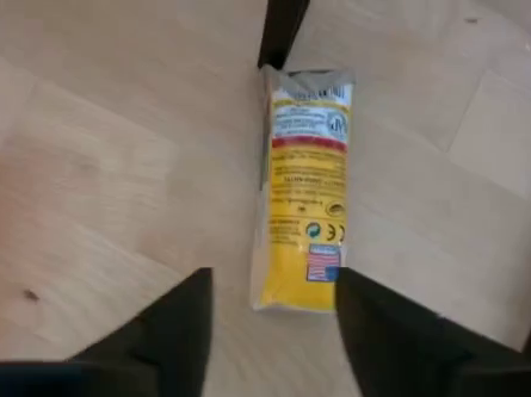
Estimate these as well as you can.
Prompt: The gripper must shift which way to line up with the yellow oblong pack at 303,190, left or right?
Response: Going by the photo, right.

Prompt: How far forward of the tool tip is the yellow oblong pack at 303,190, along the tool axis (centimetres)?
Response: Roughly 4 cm ahead of the tips.

